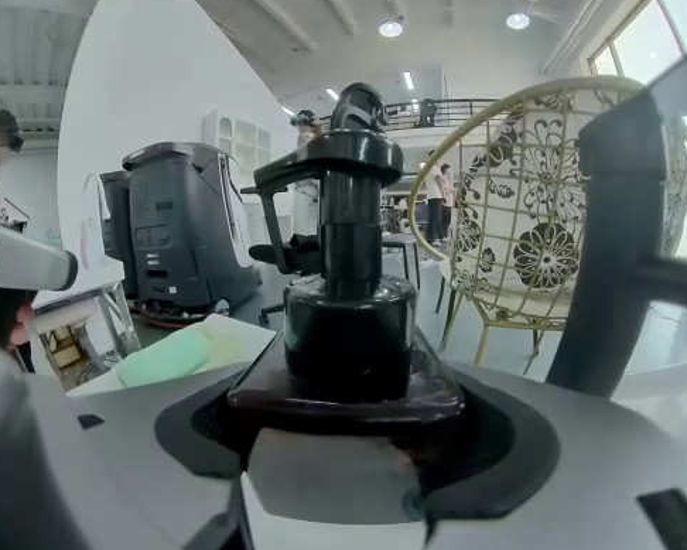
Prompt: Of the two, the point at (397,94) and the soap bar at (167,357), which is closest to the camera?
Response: The point at (397,94) and the soap bar at (167,357) differ in depth, and the closer of them is the soap bar at (167,357).

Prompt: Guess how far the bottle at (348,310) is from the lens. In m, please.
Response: From the viewpoint of this photo, the bottle at (348,310) is 0.075 metres away.

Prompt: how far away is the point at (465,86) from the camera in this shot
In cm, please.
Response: Seen from the camera, the point at (465,86) lies at a depth of 344.0 centimetres.

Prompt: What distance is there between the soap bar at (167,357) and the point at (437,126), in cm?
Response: The segment joining the soap bar at (167,357) and the point at (437,126) has a length of 581.0 centimetres.

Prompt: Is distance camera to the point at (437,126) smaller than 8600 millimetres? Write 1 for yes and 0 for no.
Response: 1

